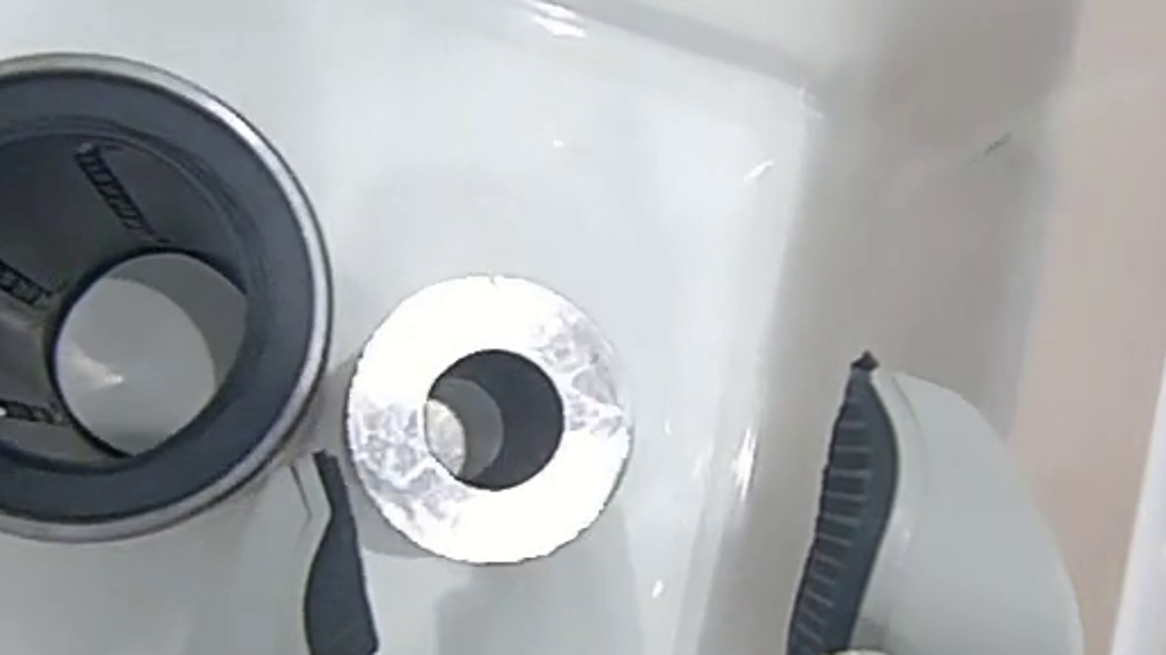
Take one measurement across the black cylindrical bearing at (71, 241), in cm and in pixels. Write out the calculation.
Physical size ≈ 5.1 cm
Endpoints: (71, 57), (71, 538)
Apparent size = 538 - 57 = 481 px
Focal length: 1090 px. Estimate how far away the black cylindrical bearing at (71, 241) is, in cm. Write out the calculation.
Depth = focal length × physical size / apparent size = 1090 × 5.1 / 481 = 11.6 cm
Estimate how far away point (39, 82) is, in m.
0.114
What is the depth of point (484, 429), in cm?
15.6
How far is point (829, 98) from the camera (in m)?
0.208
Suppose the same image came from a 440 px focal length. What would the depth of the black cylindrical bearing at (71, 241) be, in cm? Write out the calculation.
Depth = focal length × physical size / apparent size = 440 × 5.1 / 481 = 4.7 cm
